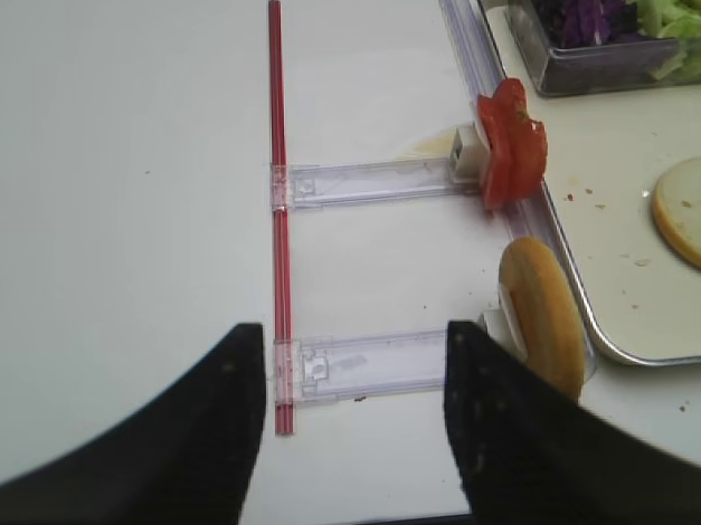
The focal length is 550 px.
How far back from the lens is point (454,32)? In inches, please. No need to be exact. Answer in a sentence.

The z-distance from the camera to point (454,32) is 19 in.

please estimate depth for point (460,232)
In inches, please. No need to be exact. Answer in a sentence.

Point (460,232) has a depth from the camera of 15 in.

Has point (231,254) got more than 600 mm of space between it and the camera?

No.

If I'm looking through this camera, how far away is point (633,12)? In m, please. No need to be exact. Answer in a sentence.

Seen from the camera, point (633,12) lies at a depth of 0.43 m.

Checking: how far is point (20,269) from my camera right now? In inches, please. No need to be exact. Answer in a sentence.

The distance from the camera to point (20,269) is 15 in.

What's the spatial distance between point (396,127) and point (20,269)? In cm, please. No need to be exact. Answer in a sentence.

Between point (396,127) and point (20,269), the distance is 29 cm.

